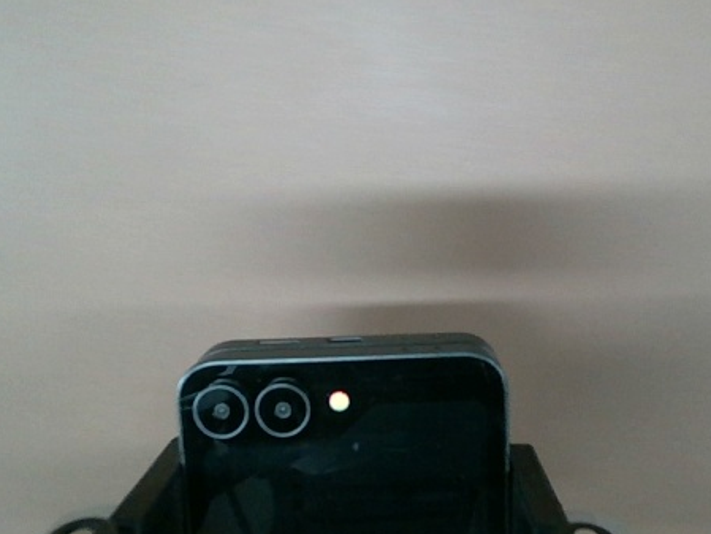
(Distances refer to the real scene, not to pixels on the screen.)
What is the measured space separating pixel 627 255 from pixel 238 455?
15.2cm

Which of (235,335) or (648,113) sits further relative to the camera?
(235,335)

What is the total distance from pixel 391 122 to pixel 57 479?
0.654 ft

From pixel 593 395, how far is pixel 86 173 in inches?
8.18

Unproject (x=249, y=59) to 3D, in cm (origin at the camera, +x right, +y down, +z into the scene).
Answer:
(-3.8, -7.5, 21.9)

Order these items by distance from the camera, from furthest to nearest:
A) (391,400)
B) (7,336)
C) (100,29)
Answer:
(7,336) → (100,29) → (391,400)

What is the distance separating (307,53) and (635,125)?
0.118m

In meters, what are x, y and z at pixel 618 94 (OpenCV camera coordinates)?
(0.091, -0.060, 0.204)

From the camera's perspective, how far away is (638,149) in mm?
207

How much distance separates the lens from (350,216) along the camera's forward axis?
0.739 feet

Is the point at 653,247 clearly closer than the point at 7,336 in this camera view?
Yes

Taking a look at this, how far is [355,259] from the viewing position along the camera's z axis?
0.228 m

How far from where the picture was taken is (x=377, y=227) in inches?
8.84

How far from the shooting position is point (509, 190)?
215 mm

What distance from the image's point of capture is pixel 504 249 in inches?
8.67

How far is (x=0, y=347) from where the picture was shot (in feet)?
0.837

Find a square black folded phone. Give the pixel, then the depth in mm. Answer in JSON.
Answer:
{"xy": [341, 463], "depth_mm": 137}

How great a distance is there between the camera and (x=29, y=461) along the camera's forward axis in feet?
0.866
